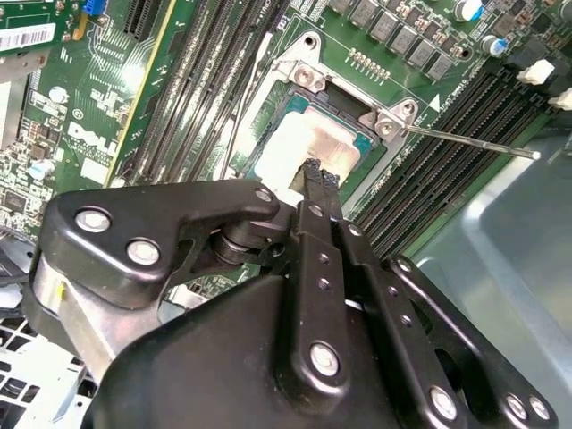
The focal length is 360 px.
Q: Estimate the distance from the camera to the spot at pixel (x=320, y=54). Answer in m.
A: 0.158 m
Q: Estimate the distance from the camera to the flat silvery-grey square cpu at pixel (x=295, y=144). Answer in m.
A: 0.173 m
Q: Estimate the distance from the camera to the spot at pixel (x=187, y=209). Answer in m.
A: 0.088 m
